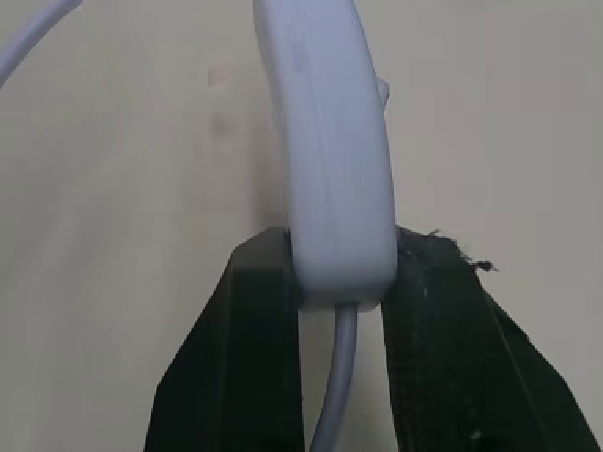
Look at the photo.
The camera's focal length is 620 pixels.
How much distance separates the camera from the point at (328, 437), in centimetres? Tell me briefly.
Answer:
Roughly 9.3 cm from the viewpoint.
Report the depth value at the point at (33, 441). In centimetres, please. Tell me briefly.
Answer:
Estimated at 14.5 cm.
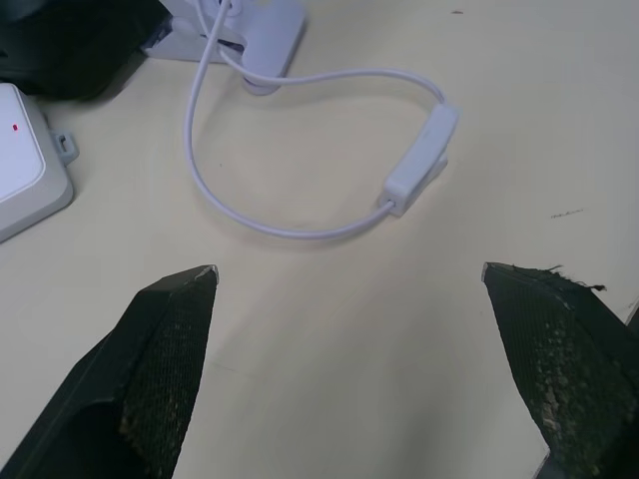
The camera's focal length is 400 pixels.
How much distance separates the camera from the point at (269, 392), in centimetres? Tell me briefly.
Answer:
Roughly 15.7 cm from the viewpoint.
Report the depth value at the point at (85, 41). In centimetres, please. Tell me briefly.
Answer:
Estimated at 22.5 cm.
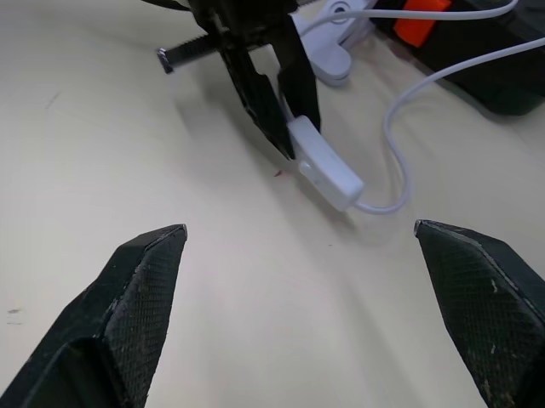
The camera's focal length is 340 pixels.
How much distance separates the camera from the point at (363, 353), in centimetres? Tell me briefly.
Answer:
Roughly 17.8 cm from the viewpoint.
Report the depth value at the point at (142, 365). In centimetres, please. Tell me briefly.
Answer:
Estimated at 7.0 cm.
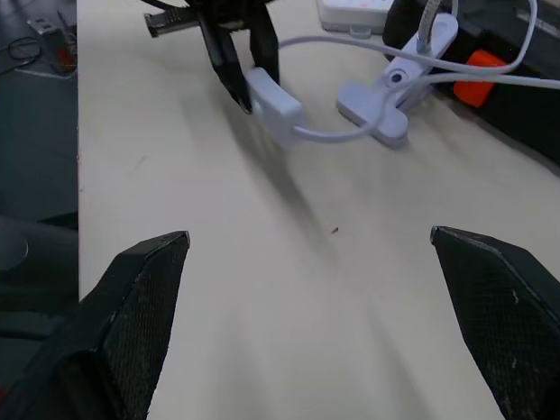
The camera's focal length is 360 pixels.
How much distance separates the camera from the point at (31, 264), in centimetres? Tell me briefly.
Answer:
Roughly 34.5 cm from the viewpoint.
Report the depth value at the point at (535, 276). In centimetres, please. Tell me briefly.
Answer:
Estimated at 6.8 cm.
